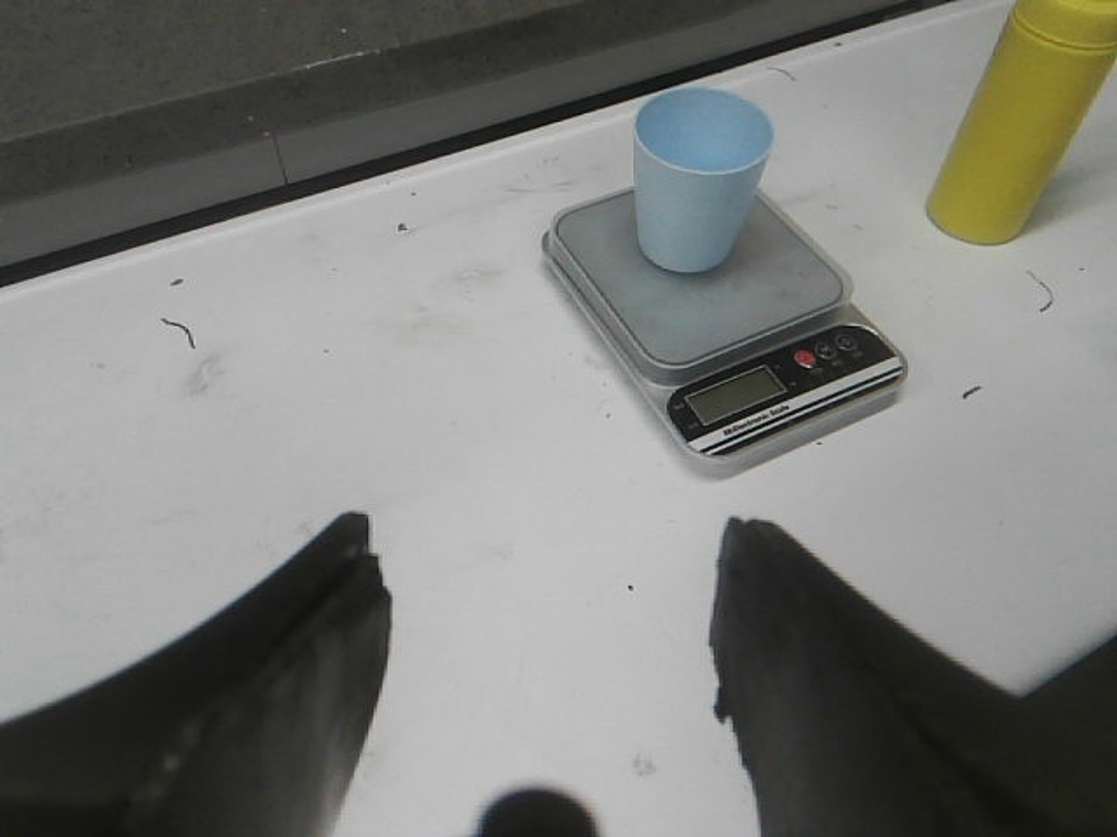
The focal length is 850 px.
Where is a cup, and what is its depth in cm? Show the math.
Position in the image: (704, 140)
Edges: (659, 264), (717, 91)
Apparent span = sqrt((717 - 659)^2 + (264 - 91)^2) = 182 px
Physical span ≈ 10.0 cm
Depth = focal length * physical span / apparent span = 850 * 10.0 / 182 = 46.7 cm
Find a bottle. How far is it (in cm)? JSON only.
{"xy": [1056, 47], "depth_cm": 47.4}
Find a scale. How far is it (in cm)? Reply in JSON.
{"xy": [754, 358], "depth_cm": 48.2}
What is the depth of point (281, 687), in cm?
8.2
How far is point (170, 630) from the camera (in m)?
0.40
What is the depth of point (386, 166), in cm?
62.1
